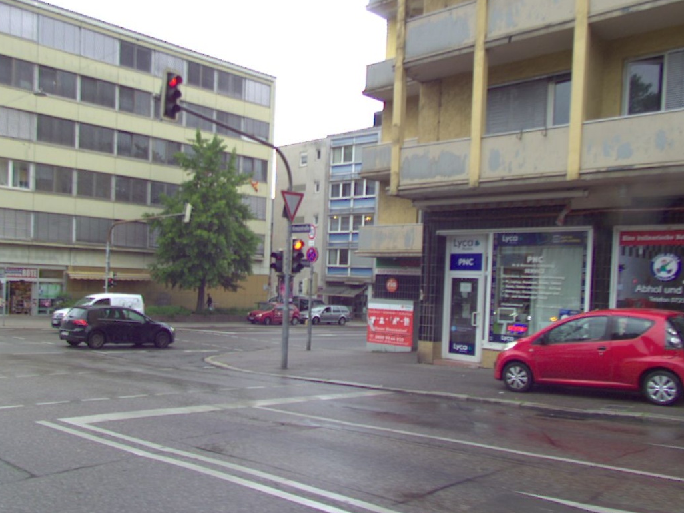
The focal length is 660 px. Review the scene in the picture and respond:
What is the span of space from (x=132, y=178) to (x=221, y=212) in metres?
7.83

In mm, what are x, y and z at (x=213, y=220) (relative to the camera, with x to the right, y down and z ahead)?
(-8133, -2210, 41304)

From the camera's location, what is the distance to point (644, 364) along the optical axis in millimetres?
10989

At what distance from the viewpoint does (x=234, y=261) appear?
44.0m

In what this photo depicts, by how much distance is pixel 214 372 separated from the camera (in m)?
16.1

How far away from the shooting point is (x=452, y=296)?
17.3m

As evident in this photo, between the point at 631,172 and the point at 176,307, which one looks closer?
the point at 631,172

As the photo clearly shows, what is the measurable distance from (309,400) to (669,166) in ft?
24.3

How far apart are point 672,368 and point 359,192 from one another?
45.7 metres

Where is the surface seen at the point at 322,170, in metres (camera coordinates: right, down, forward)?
(-1.82, -7.20, 58.54)

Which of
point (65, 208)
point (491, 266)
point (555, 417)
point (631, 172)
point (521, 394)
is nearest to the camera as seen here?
point (555, 417)

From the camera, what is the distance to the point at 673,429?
10.3m

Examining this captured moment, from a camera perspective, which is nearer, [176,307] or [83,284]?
[83,284]

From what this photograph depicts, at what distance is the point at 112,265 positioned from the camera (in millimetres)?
44209

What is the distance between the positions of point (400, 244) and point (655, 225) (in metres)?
10.4

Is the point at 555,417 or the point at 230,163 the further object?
the point at 230,163

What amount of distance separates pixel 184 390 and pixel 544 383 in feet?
20.9

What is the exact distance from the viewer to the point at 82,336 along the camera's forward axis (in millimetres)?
20856

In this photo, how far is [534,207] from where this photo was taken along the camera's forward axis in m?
15.6

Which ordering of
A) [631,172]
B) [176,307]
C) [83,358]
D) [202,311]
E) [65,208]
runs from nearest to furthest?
[631,172]
[83,358]
[65,208]
[202,311]
[176,307]

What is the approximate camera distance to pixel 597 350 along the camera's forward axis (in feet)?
37.5

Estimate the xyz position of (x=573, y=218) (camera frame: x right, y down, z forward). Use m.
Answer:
(4.87, -0.76, 15.00)

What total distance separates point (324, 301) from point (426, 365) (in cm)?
4088
